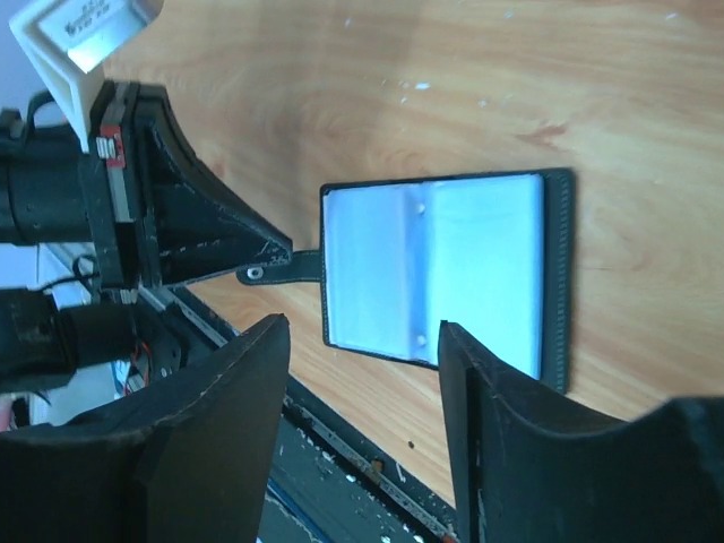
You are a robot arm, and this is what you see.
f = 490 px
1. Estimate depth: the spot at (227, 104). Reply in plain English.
The distance from the camera to the spot at (227, 104) is 37.2 cm.
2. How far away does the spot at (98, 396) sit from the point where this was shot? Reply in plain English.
The camera is separated from the spot at (98, 396) by 59.5 cm.
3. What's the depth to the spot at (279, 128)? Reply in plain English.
The camera is separated from the spot at (279, 128) by 33.4 cm.
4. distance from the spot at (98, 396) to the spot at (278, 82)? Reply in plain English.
Measured in 3D, the distance from the spot at (98, 396) to the spot at (278, 82) is 46.4 cm.
